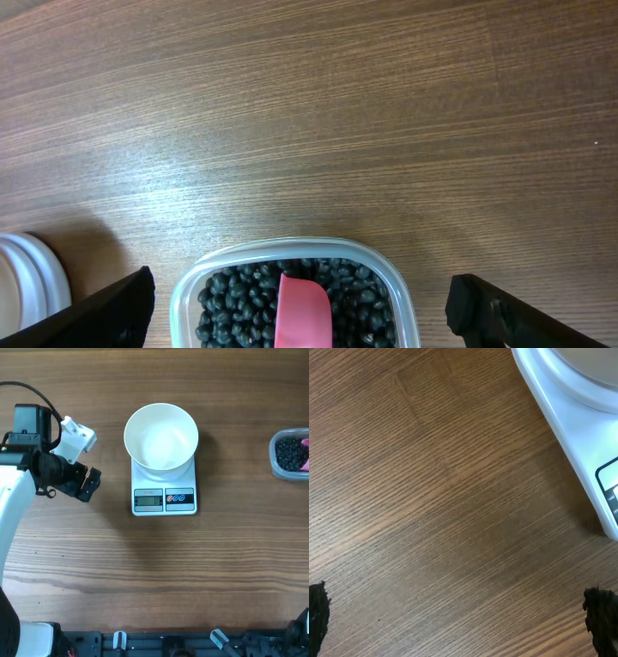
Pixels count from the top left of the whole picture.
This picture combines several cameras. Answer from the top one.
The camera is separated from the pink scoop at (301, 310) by 191 millimetres.
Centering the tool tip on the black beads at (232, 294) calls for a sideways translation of 51 millimetres left.
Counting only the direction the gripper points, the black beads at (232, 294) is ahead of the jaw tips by 88 millimetres.
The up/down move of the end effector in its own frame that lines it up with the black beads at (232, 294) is 94 millimetres down.
